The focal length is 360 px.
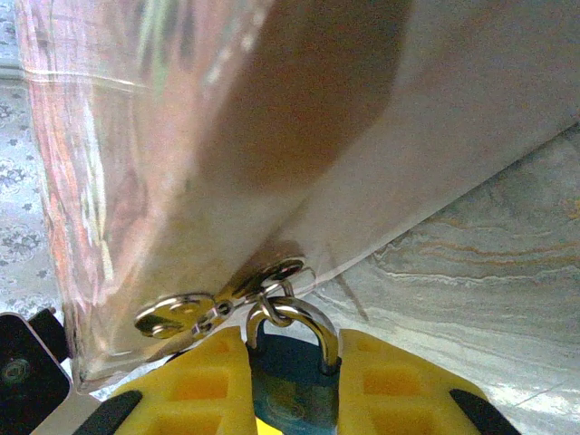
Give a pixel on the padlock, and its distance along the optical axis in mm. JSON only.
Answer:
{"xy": [292, 389], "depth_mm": 84}

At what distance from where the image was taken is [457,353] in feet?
0.373

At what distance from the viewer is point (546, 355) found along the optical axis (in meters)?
0.094

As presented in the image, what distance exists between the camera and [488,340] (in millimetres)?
105

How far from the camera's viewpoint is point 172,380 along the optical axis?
7.1 cm

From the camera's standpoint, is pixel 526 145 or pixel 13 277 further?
pixel 13 277

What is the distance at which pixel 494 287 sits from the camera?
0.332ft

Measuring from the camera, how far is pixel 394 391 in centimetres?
7.2

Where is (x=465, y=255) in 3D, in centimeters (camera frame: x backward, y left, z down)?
(-10.6, -5.3, 1.1)

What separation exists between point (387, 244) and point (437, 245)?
1.8cm

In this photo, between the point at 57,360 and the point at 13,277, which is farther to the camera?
the point at 13,277

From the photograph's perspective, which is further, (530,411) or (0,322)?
(0,322)

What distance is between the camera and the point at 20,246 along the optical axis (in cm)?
57.1

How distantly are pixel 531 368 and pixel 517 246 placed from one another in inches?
1.37

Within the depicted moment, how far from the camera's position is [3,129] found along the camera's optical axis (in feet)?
1.963

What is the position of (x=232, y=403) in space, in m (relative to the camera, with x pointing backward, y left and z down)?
(-0.063, 0.011, 0.034)

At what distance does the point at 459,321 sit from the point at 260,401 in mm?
67
